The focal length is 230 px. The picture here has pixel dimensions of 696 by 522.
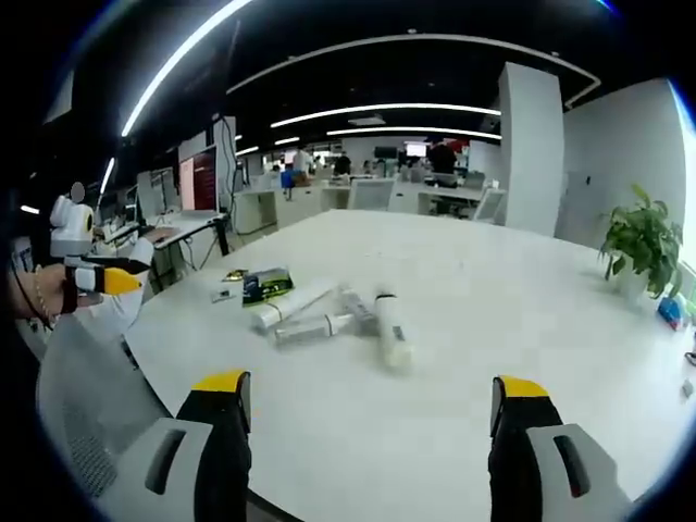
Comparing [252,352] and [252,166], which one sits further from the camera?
[252,166]

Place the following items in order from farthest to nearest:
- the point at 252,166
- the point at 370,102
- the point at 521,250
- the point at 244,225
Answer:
the point at 252,166 → the point at 370,102 → the point at 244,225 → the point at 521,250

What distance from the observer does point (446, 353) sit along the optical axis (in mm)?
300

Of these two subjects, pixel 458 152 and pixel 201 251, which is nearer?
pixel 201 251

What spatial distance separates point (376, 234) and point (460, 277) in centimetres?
38.7

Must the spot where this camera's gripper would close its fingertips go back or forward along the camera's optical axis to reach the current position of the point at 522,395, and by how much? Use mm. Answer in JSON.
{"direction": "back", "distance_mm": 53}

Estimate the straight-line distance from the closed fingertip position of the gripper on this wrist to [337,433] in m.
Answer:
0.14

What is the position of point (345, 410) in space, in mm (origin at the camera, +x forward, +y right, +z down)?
(226, -18, 157)

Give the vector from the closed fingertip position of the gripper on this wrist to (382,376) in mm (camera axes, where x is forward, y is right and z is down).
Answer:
(143, 15, 79)

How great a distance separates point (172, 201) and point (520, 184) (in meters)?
5.97

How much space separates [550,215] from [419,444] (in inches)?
121.70

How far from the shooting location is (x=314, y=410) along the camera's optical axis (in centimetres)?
22.4

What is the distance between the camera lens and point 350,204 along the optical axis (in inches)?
73.79

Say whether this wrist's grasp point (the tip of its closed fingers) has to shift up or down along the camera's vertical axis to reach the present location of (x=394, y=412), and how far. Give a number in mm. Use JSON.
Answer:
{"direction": "down", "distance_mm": 103}

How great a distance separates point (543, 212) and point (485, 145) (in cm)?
399.1

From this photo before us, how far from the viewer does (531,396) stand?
0.237 ft

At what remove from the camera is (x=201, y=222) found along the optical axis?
0.59 m

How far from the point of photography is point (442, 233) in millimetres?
835

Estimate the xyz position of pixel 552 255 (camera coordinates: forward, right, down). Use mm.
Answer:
(652, 734, -65)

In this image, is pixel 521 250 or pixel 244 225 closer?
pixel 521 250

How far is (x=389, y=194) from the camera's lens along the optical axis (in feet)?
6.62

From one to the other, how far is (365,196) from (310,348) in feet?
5.75

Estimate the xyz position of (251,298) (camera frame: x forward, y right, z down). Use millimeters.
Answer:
(438, -228, 56)

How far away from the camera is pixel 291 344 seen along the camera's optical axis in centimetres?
32.6

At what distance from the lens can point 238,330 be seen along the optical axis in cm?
34.8

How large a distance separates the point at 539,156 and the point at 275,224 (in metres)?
4.29

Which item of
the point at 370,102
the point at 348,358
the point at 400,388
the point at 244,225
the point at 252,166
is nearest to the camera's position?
the point at 400,388
